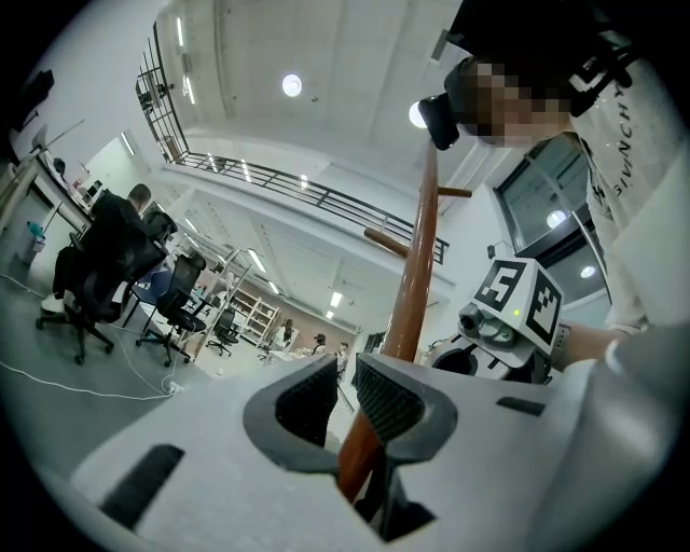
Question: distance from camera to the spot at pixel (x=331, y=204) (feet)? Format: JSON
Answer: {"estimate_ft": 9.9}

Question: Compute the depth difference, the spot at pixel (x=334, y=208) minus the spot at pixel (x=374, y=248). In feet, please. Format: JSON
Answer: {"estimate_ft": 1.7}

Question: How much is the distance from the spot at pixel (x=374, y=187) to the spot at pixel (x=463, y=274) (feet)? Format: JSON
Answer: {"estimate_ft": 9.3}

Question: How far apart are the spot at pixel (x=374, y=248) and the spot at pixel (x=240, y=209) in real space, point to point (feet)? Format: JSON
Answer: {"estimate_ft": 8.3}

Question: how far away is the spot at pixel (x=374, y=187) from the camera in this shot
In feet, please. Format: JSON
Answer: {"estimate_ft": 12.2}

